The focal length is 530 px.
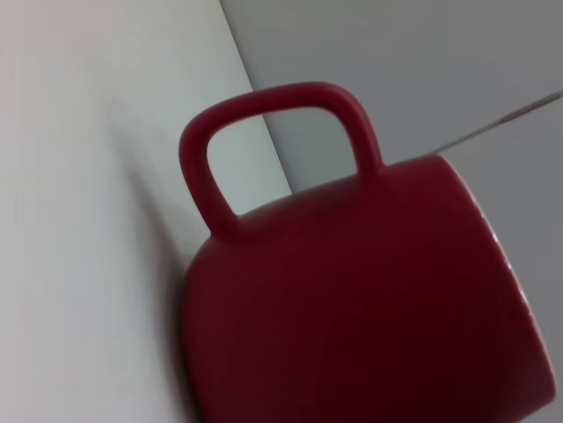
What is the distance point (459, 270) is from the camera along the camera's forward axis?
0.405ft

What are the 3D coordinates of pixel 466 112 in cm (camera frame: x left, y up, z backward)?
(-14.7, 8.3, -44.1)

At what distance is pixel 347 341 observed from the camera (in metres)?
0.125

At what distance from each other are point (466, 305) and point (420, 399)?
24 mm

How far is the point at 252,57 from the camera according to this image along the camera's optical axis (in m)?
0.479

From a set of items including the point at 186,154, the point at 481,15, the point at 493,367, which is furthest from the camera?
the point at 481,15

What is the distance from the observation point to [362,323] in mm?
124

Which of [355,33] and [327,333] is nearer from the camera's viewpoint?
[327,333]

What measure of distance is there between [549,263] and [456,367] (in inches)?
14.51

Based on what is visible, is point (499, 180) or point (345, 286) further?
point (499, 180)

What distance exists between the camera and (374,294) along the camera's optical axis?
12.5cm

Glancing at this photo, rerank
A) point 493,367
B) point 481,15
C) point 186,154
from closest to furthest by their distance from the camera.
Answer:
point 493,367 → point 186,154 → point 481,15

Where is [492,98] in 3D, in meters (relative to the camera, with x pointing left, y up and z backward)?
(-0.166, 0.093, -0.435)

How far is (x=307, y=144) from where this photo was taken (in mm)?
491

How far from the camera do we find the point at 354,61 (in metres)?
0.466

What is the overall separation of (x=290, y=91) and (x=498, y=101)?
33.9 centimetres

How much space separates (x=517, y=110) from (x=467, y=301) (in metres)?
0.354

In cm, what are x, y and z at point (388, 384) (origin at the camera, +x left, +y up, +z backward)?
(-2.3, -4.0, -12.3)

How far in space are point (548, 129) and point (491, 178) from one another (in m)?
0.057

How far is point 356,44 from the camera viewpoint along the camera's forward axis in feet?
1.510

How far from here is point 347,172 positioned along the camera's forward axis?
486 mm
